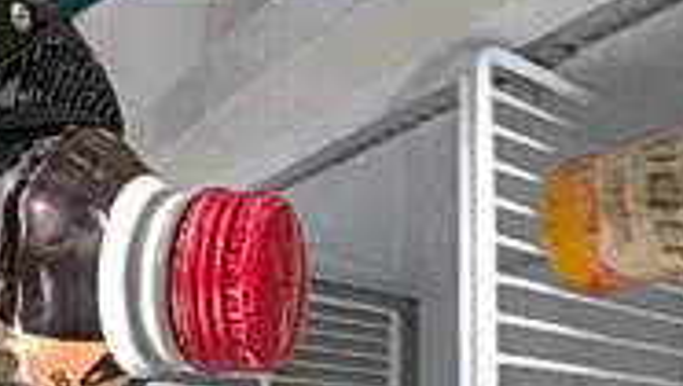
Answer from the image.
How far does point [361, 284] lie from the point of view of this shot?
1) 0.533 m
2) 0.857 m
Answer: 2)
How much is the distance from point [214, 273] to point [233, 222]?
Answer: 0.011 m
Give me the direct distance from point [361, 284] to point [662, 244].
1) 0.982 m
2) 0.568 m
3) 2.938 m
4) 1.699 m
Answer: 2)
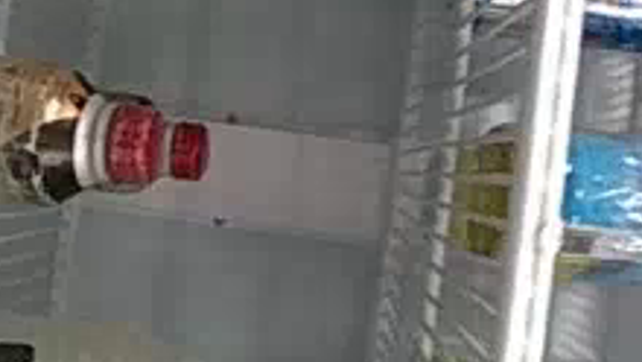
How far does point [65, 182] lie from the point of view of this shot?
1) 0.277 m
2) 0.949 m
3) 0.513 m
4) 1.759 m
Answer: 1)
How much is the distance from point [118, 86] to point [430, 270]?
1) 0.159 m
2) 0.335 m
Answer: 2)
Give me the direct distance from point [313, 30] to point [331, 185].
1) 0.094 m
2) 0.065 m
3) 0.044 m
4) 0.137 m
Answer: 4)
